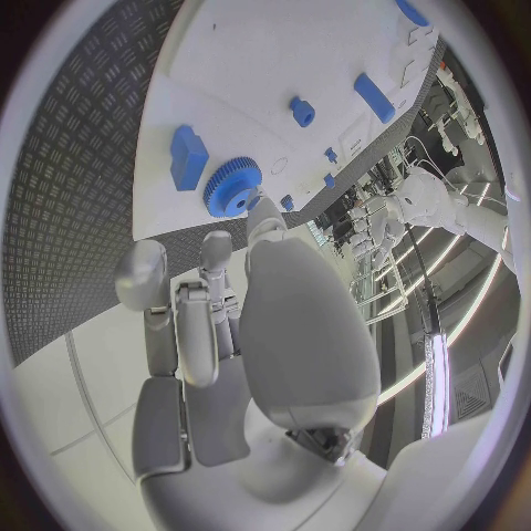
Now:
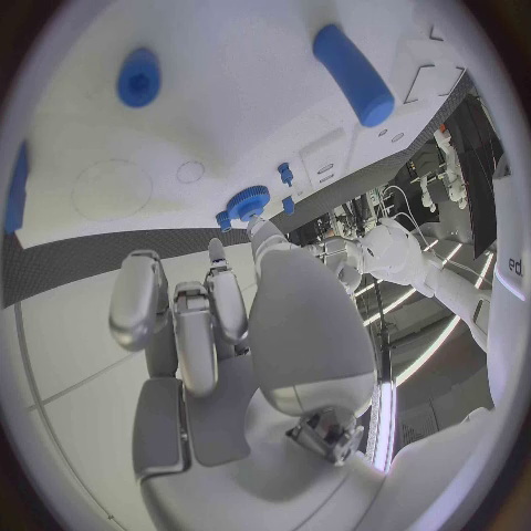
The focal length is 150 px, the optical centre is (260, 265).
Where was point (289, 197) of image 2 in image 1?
[329, 174]
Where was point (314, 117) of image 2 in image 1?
[348, 114]
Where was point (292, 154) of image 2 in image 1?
[334, 140]
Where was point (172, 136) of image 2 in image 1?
[279, 140]
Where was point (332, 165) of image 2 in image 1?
[359, 140]
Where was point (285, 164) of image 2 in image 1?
[330, 148]
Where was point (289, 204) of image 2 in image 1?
[330, 179]
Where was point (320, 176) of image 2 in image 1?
[352, 151]
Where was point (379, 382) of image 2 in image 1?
[430, 334]
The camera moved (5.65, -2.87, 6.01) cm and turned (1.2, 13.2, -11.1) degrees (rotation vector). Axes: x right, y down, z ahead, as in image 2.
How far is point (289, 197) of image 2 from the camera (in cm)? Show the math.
In image 1: (329, 174)
Lens distortion: too large to triangulate
Depth ~ 25.2 cm
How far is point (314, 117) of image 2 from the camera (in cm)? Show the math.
In image 1: (348, 114)
Lens distortion: too large to triangulate
Depth ~ 9.2 cm
